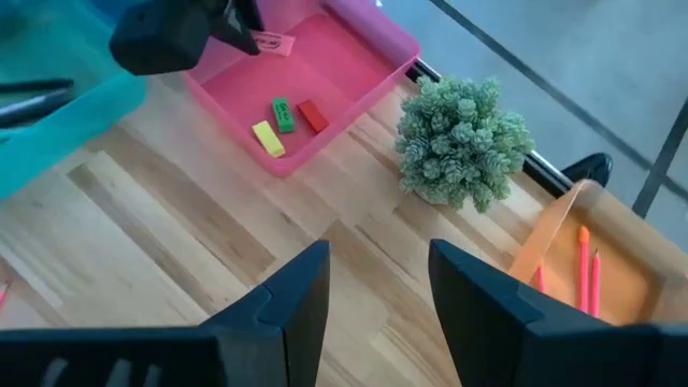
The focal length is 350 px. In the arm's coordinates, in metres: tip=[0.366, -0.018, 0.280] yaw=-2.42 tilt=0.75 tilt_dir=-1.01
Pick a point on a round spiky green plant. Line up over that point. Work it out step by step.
Round spiky green plant: pixel (464, 143)
Going straight down, the gripper lands at: (320, 309)
Offset right in the image: about 0.128 m
Offset up in the image: about 0.150 m
Image right, in the arm's axes = (cos(yaw), sin(yaw)) = (cos(-2.42), sin(-2.42)) = (-0.751, -0.661)
Image up, in the arm's axes = (-sin(yaw), cos(yaw)) = (0.661, -0.751)
Move = offset right * image right + offset up * image up = 0.128 * (-0.751, -0.661) + 0.150 * (0.661, -0.751) = (0.003, -0.197) m
New position = tip + move = (0.366, -0.018) + (0.003, -0.197) = (0.369, -0.215) m
Distance to move = sqrt(0.003^2 + (-0.197)^2) = 0.197 m
Lined up already (within 0.02 m)? 0.197 >= 0.02, so no
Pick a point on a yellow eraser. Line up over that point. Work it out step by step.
Yellow eraser: pixel (263, 132)
Going straight down, the gripper lands at: (320, 309)
Offset right in the image: about -0.079 m
Offset up in the image: about 0.207 m
Image right, in the arm's axes = (cos(yaw), sin(yaw)) = (cos(-2.42), sin(-2.42)) = (-0.751, -0.661)
Image up, in the arm's axes = (-sin(yaw), cos(yaw)) = (0.661, -0.751)
Move = offset right * image right + offset up * image up = -0.079 * (-0.751, -0.661) + 0.207 * (0.661, -0.751) = (0.196, -0.103) m
New position = tip + move = (0.366, -0.018) + (0.196, -0.103) = (0.562, -0.121) m
Distance to move = sqrt(0.196^2 + (-0.103)^2) = 0.221 m
Lined up already (within 0.02 m)? 0.221 >= 0.02, so no
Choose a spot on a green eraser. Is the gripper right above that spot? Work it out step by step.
Green eraser: pixel (281, 105)
Going straight down, the gripper lands at: (320, 309)
Offset right in the image: about -0.062 m
Offset up in the image: about 0.249 m
Image right, in the arm's axes = (cos(yaw), sin(yaw)) = (cos(-2.42), sin(-2.42)) = (-0.751, -0.661)
Image up, in the arm's axes = (-sin(yaw), cos(yaw)) = (0.661, -0.751)
Move = offset right * image right + offset up * image up = -0.062 * (-0.751, -0.661) + 0.249 * (0.661, -0.751) = (0.211, -0.146) m
New position = tip + move = (0.366, -0.018) + (0.211, -0.146) = (0.577, -0.164) m
Distance to move = sqrt(0.211^2 + (-0.146)^2) = 0.257 m
Lined up (within 0.02 m)? 0.257 >= 0.02, so no
